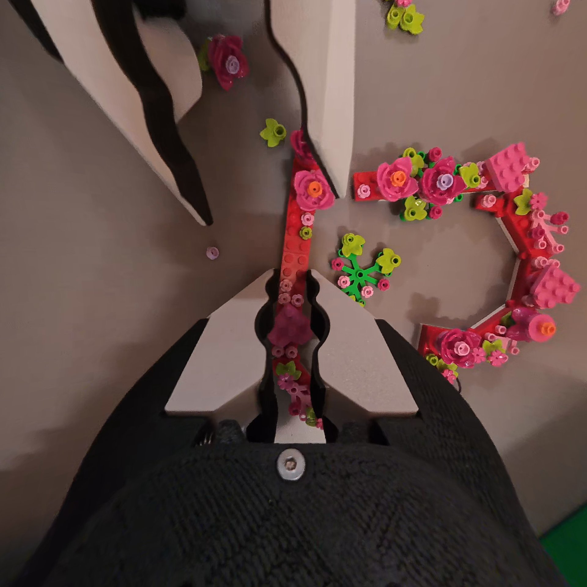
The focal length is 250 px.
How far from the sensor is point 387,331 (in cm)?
8.9

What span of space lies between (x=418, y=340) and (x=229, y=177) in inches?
6.35

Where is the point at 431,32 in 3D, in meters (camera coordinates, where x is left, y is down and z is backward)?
(-0.084, -0.158, -0.149)

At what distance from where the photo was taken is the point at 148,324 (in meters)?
0.155

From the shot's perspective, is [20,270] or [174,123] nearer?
[174,123]

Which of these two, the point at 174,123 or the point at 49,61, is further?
the point at 49,61

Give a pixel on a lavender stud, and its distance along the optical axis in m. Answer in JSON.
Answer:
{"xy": [212, 253], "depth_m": 0.149}

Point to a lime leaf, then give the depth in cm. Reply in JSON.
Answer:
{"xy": [273, 131], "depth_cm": 14.7}

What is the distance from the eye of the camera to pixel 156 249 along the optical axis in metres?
0.152

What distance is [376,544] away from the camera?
4.0cm

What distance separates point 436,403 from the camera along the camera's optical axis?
6.6 cm

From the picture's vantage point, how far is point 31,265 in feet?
0.487

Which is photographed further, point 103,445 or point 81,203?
point 81,203

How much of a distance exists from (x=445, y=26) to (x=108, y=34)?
187mm

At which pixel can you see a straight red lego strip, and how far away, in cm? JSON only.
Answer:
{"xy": [293, 251], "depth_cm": 14.9}

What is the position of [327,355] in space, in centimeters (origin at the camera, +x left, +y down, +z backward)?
(-1.1, 2.0, -8.0)

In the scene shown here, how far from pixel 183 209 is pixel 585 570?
0.337 meters

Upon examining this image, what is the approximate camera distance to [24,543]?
0.529 ft

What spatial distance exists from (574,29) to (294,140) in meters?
0.195

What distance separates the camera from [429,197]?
0.428 feet
